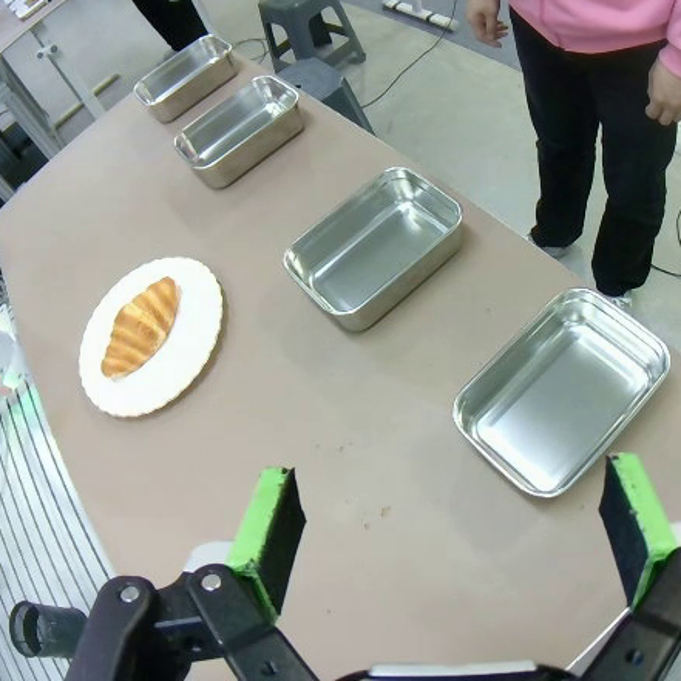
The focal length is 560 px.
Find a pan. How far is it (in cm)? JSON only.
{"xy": [502, 434], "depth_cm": 51.7}
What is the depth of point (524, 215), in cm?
173.8
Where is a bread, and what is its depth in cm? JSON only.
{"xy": [141, 328], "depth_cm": 62.3}
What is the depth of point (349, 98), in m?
1.62
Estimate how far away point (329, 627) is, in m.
0.46
